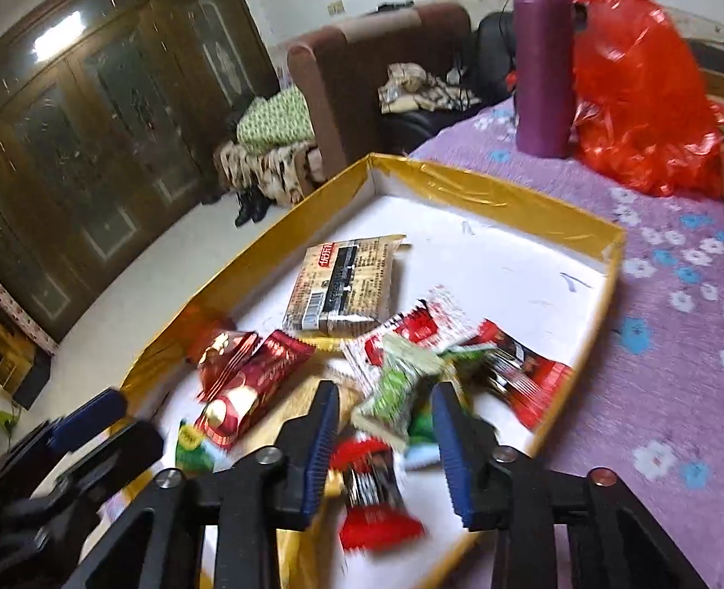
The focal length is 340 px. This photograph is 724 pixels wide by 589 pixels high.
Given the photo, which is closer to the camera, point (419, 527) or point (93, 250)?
point (419, 527)

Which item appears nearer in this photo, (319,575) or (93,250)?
(319,575)

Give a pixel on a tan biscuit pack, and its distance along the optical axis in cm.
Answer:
(344, 285), 22.3 cm

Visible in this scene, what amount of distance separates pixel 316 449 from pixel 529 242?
213 mm

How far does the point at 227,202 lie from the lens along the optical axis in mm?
2466

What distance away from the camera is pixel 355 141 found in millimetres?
1257

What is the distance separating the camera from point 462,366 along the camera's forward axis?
154 mm

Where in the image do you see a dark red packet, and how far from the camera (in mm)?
(258, 382), 181 mm

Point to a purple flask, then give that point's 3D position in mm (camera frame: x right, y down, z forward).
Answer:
[543,61], at (169, -227, 235)

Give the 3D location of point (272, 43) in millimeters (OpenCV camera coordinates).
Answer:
(-842, -2265, 2391)

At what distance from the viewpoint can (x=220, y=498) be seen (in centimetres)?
6.3

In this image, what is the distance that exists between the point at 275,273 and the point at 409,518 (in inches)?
8.20

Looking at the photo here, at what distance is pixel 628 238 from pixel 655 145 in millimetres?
125

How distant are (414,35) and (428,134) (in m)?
0.546

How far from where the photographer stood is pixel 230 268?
0.244m

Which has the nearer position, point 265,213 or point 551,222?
point 551,222

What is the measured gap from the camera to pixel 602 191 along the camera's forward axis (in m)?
0.242

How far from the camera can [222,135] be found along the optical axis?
2.595 m

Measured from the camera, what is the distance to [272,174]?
1760 mm

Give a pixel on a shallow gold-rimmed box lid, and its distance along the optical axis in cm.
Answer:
(275, 232), 26.2 cm

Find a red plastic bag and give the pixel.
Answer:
[640,88]

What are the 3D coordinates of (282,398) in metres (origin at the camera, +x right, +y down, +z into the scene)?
(-0.045, 0.058, 0.181)
